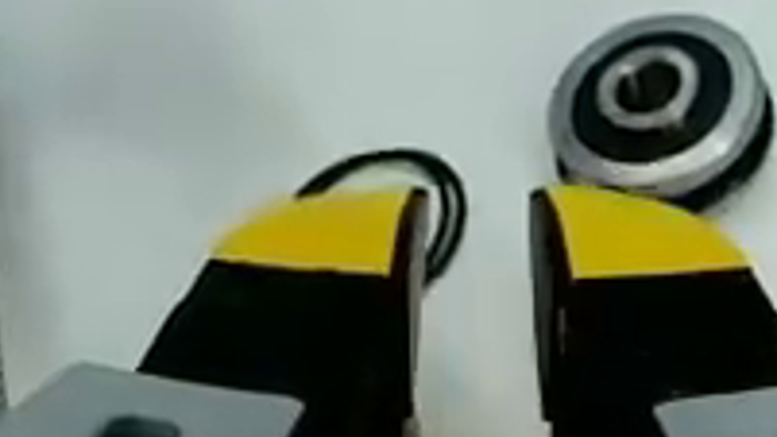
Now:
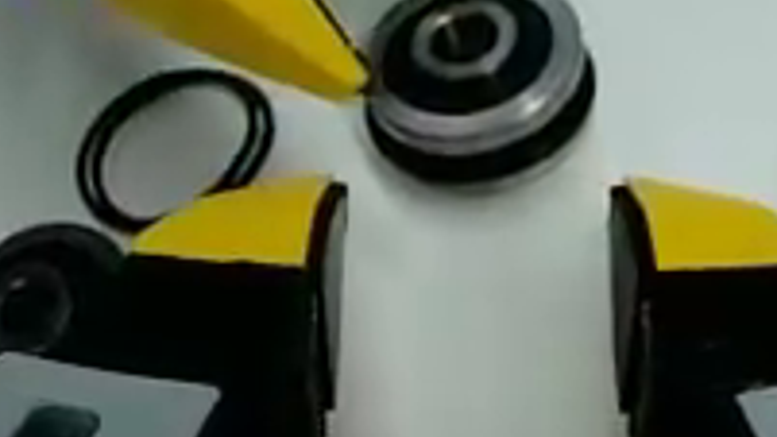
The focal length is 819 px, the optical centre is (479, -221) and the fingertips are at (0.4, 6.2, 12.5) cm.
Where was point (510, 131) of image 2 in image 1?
[701, 173]
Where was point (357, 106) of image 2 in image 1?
[548, 162]
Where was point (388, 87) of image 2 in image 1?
[579, 141]
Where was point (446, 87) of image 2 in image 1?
[635, 136]
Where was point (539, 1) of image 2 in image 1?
[714, 41]
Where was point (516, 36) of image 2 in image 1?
[698, 80]
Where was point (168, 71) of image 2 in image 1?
[352, 153]
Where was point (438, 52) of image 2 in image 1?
[623, 103]
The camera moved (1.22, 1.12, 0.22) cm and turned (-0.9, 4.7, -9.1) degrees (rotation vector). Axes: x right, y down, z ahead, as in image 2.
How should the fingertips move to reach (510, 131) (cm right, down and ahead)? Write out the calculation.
In image 1: (701, 173)
Lens distortion: too large to triangulate
Depth ≈ 12.5 cm
Right of the camera ≈ 0.5 cm
Down from the camera ≈ 5.7 cm
From the fingertips = (right, down, depth) - fingertips = (0.5, 5.7, 12.5) - (0.4, 6.2, 12.5) = (0.1, -0.5, 0.0) cm
Between the fingers? yes
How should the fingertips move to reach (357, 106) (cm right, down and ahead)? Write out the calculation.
In image 1: (548, 162)
Lens distortion: too large to triangulate
Depth ≈ 15.6 cm
Right of the camera ≈ -2.5 cm
Down from the camera ≈ 6.6 cm
From the fingertips = (right, down, depth) - fingertips = (-2.5, 6.6, 15.6) - (0.4, 6.2, 12.5) = (-2.9, 0.4, 3.1) cm
Between the fingers? no
